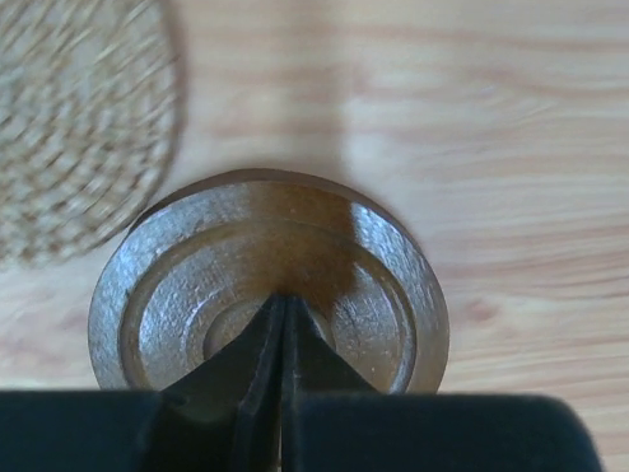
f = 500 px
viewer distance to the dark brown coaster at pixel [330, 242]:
14.3 centimeters
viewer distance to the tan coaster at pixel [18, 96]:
12.4 centimeters
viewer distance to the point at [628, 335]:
16.7 centimeters
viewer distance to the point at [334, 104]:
13.4 centimeters
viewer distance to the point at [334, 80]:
13.2 centimeters
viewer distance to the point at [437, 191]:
14.4 centimeters
